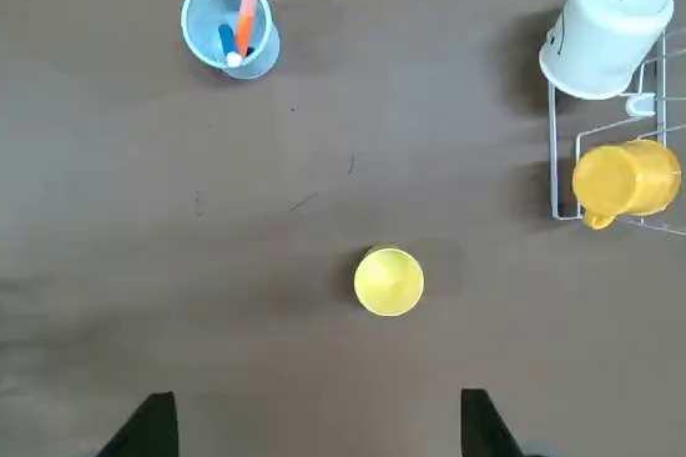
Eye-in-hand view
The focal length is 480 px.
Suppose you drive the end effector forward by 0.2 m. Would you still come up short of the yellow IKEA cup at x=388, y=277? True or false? true
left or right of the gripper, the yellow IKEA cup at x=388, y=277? right
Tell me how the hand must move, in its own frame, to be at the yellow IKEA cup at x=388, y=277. 0.050 m to the right, 0.050 m down and 0.381 m forward
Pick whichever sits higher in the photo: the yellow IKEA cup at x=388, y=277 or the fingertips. the yellow IKEA cup at x=388, y=277
